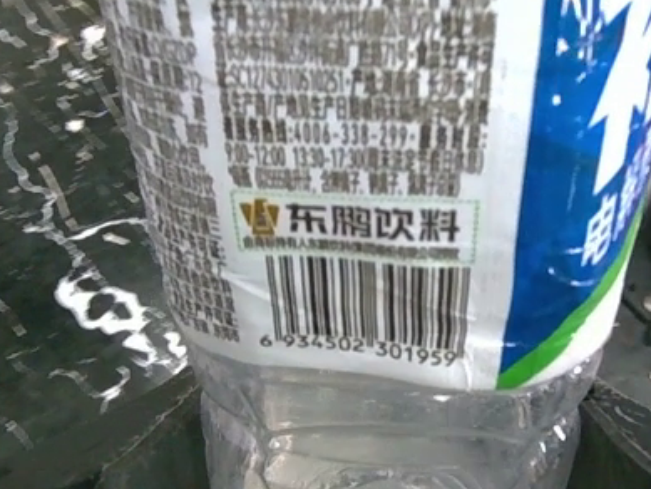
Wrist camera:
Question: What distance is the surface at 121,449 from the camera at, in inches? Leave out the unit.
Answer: 3.5

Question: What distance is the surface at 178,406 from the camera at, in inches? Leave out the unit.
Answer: 4.2

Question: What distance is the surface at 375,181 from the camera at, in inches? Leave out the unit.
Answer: 2.7

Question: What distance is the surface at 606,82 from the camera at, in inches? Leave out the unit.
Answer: 2.4

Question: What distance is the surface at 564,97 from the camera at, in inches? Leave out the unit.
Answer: 2.4

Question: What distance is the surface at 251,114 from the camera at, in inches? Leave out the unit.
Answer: 2.6

